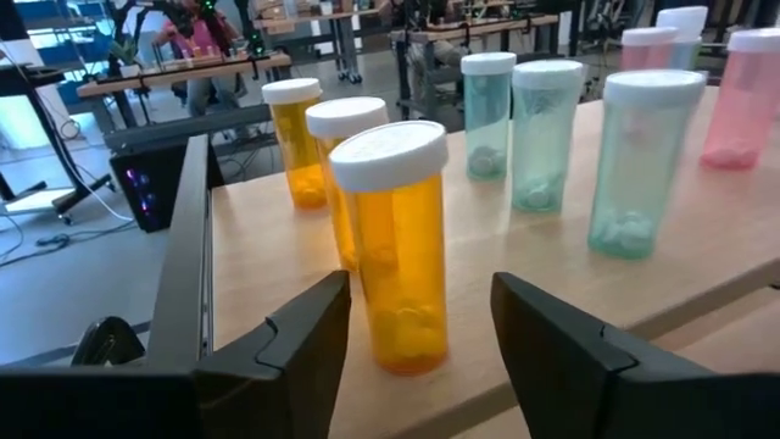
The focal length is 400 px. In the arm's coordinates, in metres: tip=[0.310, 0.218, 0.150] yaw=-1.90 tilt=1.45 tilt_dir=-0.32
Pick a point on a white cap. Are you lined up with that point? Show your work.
White cap: at (385, 159)
Going straight down, the gripper lands at: (429, 291)
Offset right in the image ≈ -0.008 m
Offset up in the image ≈ -0.010 m (measured parallel to the ground, though from here the point appears above the landing spot)
Image right, in the arm's axes = (cos(yaw), sin(yaw)) = (cos(-1.90), sin(-1.90)) = (-0.323, -0.946)
Image up, in the arm's axes = (-sin(yaw), cos(yaw)) = (0.946, -0.323)
Move = offset right * image right + offset up * image up = -0.008 * (-0.323, -0.946) + (-0.010) * (0.946, -0.323) = (-0.007, 0.011) m
Goal = tip + move = (0.310, 0.218) + (-0.007, 0.011) = (0.303, 0.229) m
Distance to move = sqrt((-0.007)^2 + 0.011^2) = 0.013 m
Lined up (within 0.02 m)? 0.013 < 0.02, so yes
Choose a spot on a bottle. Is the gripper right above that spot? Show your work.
Bottle: at (651, 96)
Going straight down, the gripper lands at: (429, 291)
Offset right in the image ≈ 0.073 m
Offset up in the image ≈ 0.034 m
Image right, in the arm's axes = (cos(yaw), sin(yaw)) = (cos(-1.90), sin(-1.90)) = (-0.323, -0.946)
Image up, in the arm's axes = (-sin(yaw), cos(yaw)) = (0.946, -0.323)
Move = offset right * image right + offset up * image up = 0.073 * (-0.323, -0.946) + 0.034 * (0.946, -0.323) = (0.009, -0.080) m
Goal = tip + move = (0.310, 0.218) + (0.009, -0.080) = (0.319, 0.138) m
Distance to move = sqrt(0.009^2 + (-0.080)^2) = 0.081 m
Lined up (within 0.02 m)? 0.081 >= 0.02, so no
